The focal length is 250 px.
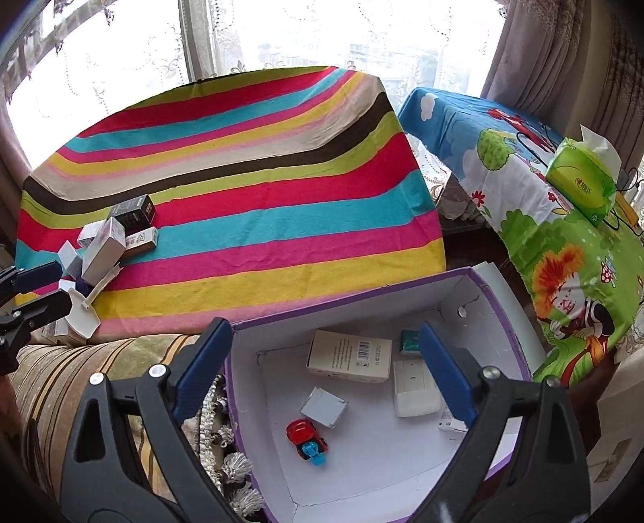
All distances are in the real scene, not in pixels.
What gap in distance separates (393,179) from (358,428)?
0.35 metres

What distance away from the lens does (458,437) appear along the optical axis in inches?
9.13

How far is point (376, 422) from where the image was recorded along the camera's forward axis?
25.7cm

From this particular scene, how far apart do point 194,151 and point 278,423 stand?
0.55 m

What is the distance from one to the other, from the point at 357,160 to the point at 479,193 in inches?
9.67

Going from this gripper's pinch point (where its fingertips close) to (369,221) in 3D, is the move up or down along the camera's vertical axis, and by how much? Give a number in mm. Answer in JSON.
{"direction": "up", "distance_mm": 76}

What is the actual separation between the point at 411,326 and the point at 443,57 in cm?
77.6

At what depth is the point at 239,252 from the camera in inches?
11.79

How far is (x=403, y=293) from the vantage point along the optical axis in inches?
10.87

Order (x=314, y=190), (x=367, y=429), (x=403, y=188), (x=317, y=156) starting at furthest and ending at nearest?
1. (x=317, y=156)
2. (x=314, y=190)
3. (x=403, y=188)
4. (x=367, y=429)

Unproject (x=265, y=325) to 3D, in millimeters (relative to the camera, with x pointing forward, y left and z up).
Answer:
(246, 63, -79)

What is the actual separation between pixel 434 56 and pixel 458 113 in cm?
34.4

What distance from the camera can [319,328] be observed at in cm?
29.4

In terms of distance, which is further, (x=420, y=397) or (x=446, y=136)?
(x=446, y=136)

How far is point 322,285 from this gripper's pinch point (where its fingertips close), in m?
0.14

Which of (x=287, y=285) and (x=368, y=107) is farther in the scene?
(x=368, y=107)

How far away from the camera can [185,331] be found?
232mm

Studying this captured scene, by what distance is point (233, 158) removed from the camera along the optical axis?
0.45m

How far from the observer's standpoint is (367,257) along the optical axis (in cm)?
29.7

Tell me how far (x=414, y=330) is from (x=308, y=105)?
50.8 centimetres

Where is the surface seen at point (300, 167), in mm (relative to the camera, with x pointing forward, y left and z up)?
(419, 45, 146)

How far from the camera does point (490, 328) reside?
0.834 feet

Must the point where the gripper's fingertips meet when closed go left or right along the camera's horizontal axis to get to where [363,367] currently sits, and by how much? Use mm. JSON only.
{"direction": "right", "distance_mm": 42}

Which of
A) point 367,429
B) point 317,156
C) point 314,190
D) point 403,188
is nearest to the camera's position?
point 367,429

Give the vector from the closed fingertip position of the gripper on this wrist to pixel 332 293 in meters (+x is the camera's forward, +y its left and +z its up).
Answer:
(0.136, -0.005, -0.011)

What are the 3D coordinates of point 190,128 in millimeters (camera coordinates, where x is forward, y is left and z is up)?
(518, 354, 317)

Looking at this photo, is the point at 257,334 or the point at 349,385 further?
the point at 349,385
